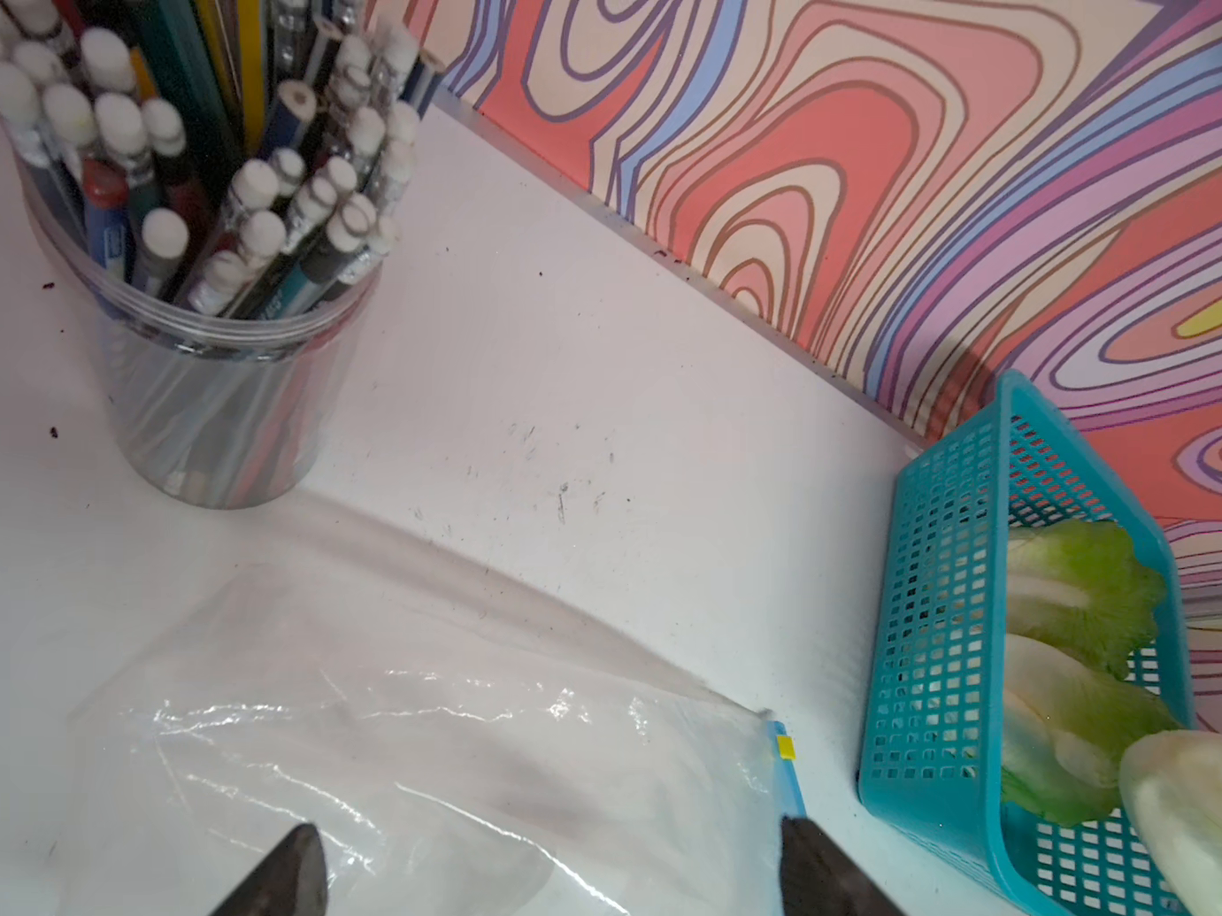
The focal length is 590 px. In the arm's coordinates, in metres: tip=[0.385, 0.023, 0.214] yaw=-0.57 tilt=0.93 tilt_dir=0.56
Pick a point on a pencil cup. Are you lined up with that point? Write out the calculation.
Pencil cup: pixel (220, 392)
Where the gripper would land if it went straight down: (325, 789)
Offset right in the image ~ -0.062 m
Offset up in the image ~ 0.111 m
Image right, in the arm's axes = (cos(yaw), sin(yaw)) = (cos(-0.57), sin(-0.57)) = (0.842, -0.540)
Image up, in the arm's axes = (-sin(yaw), cos(yaw)) = (0.540, 0.842)
Move = offset right * image right + offset up * image up = -0.062 * (0.842, -0.540) + 0.111 * (0.540, 0.842) = (0.008, 0.127) m
Target = tip + move = (0.385, 0.023) + (0.008, 0.127) = (0.393, 0.150) m
Distance to move = sqrt(0.008**2 + 0.127**2) = 0.127 m
Lined up (within 0.02 m)? 0.127 >= 0.02, so no
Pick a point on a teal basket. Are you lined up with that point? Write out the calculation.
Teal basket: pixel (940, 547)
Where the gripper would land if it went straight down: (325, 789)
Offset right in the image ~ 0.400 m
Offset up in the image ~ 0.145 m
Image right, in the arm's axes = (cos(yaw), sin(yaw)) = (cos(-0.57), sin(-0.57)) = (0.842, -0.540)
Image up, in the arm's axes = (-sin(yaw), cos(yaw)) = (0.540, 0.842)
Move = offset right * image right + offset up * image up = 0.400 * (0.842, -0.540) + 0.145 * (0.540, 0.842) = (0.415, -0.094) m
Target = tip + move = (0.385, 0.023) + (0.415, -0.094) = (0.800, -0.071) m
Distance to move = sqrt(0.415**2 + (-0.094)**2) = 0.426 m
Lined up (within 0.02 m)? 0.426 >= 0.02, so no
